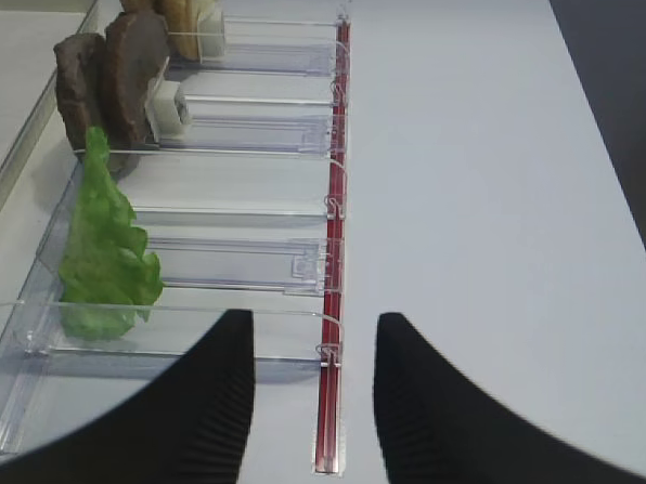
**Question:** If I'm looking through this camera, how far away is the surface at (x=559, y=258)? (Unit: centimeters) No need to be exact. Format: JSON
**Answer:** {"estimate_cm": 34}

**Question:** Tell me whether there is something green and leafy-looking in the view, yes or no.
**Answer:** Yes, there is.

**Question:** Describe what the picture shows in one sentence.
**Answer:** A black two-fingered gripper is over a pale surface beside a clear slatted rack with a red strip along its edge, holding a green lettuce-like piece, brown patty-like pieces and other items.

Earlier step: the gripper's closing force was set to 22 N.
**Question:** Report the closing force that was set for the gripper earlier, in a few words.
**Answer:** 22 N

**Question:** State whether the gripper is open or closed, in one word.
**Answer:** Open

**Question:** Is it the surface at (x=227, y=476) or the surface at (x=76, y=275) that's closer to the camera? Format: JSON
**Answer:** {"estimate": "surface at (x=227, y=476)"}

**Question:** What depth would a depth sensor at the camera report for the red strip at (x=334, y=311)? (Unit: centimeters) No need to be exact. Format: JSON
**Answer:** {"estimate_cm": 32}

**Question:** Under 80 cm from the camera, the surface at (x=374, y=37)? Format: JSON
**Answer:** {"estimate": true}

